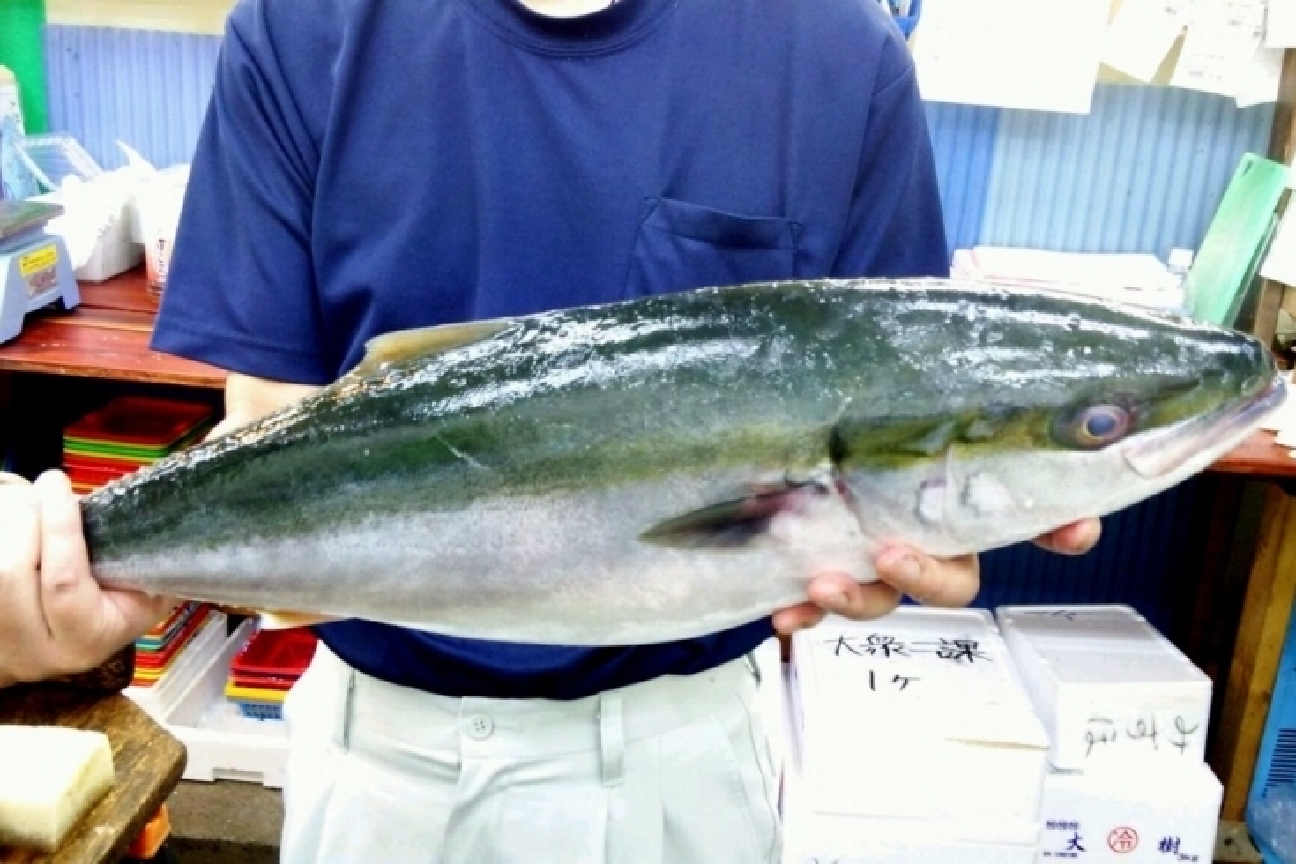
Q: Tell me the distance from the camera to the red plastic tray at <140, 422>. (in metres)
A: 2.22
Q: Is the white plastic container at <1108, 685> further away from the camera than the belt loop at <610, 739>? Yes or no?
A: Yes
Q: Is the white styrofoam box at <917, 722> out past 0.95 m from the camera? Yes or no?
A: Yes
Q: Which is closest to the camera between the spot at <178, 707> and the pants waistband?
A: pants waistband
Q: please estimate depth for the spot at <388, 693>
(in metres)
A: 1.38
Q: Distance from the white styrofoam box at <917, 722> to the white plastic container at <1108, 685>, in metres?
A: 0.22
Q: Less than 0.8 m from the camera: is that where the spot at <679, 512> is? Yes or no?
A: No
